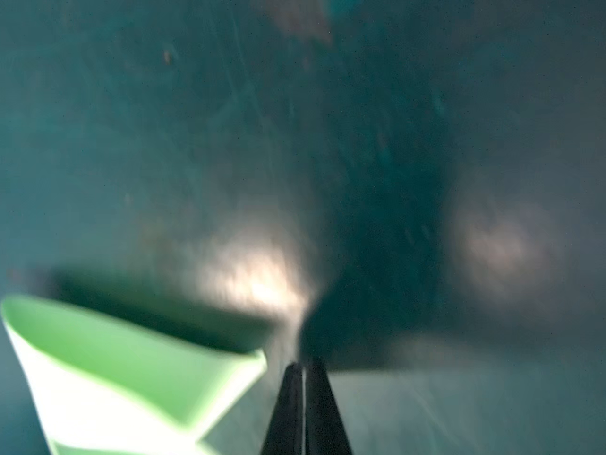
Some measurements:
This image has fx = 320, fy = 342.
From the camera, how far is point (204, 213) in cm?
8.8cm.
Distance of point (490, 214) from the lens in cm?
7.2cm or so.
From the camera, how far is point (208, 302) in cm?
It's 10.2cm away.
